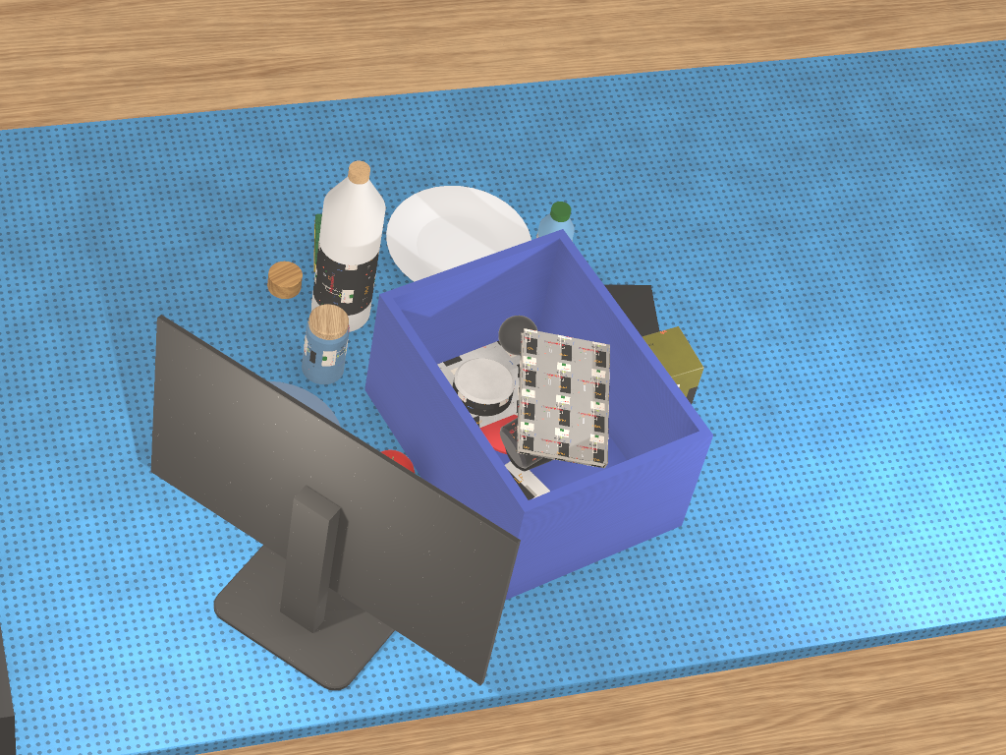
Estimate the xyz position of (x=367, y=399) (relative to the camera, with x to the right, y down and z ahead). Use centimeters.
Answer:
(-19.6, 3.2, 351.4)

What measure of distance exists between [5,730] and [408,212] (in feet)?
3.678

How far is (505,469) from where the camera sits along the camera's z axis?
3.199 metres

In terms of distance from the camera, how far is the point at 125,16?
17.108 feet

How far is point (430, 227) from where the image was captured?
12.224 feet

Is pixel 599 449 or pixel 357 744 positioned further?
pixel 357 744

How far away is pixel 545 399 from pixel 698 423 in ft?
0.692

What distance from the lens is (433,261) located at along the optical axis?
12.088ft

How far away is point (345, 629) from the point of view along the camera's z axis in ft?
10.700

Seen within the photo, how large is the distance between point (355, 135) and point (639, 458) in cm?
87.0

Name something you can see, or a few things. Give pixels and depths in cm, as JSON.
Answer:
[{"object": "can", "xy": [484, 386], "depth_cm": 336.0}, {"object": "book", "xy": [563, 398], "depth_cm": 331.9}]

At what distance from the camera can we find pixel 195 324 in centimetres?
355.3

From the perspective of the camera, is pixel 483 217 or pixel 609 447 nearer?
pixel 609 447

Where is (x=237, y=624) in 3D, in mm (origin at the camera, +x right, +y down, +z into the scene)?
(-356, 331, 3243)

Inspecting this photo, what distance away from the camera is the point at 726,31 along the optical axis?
214.31 inches

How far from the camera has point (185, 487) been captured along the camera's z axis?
324.8cm

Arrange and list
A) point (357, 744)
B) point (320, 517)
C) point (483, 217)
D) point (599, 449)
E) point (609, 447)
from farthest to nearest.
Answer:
point (357, 744) → point (483, 217) → point (609, 447) → point (599, 449) → point (320, 517)

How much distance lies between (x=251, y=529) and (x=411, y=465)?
0.909ft
